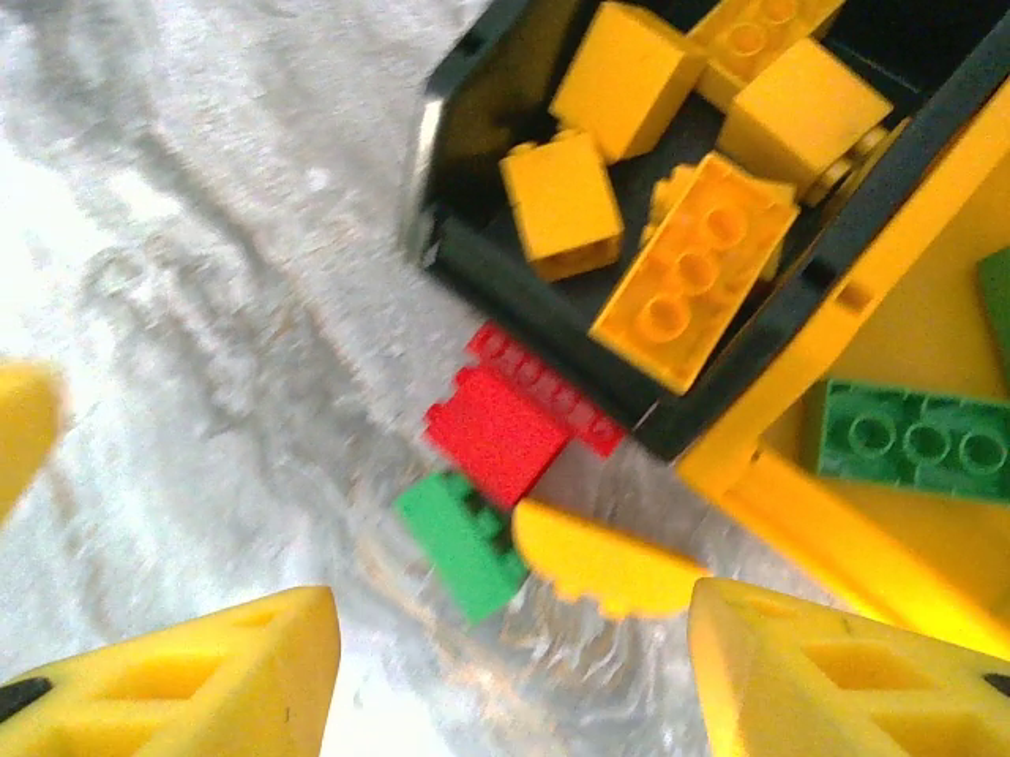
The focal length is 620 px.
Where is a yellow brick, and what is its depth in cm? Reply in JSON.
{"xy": [633, 74], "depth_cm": 19.8}
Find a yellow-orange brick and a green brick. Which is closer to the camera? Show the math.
Yellow-orange brick: pixel (668, 314), depth ≈ 17.5 cm
Green brick: pixel (461, 532), depth ≈ 20.1 cm
Compare the depths: 17.5 < 20.1
Answer: yellow-orange brick
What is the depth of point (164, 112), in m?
0.28
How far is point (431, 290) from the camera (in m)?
0.25
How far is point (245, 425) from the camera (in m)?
0.25
